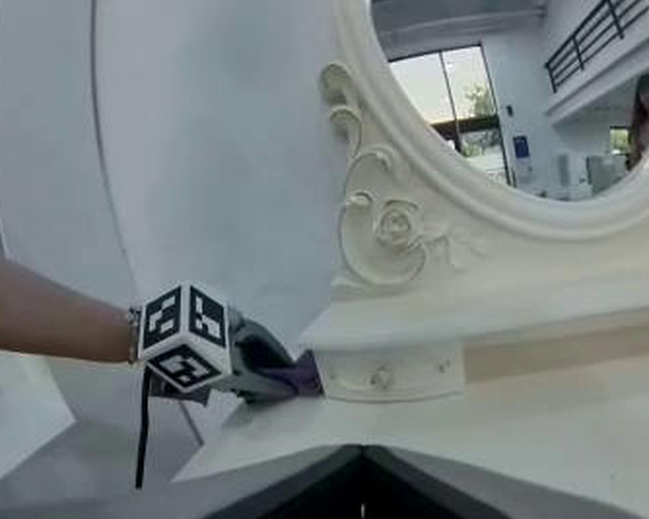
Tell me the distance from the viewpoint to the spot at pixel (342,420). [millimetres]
296 mm
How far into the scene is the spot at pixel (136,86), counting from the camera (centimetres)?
52.9 cm
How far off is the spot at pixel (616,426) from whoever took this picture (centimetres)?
15.6 cm
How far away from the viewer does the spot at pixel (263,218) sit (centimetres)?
48.3 cm
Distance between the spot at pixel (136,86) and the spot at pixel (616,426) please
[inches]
35.5 in
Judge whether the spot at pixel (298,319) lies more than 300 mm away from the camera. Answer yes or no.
yes
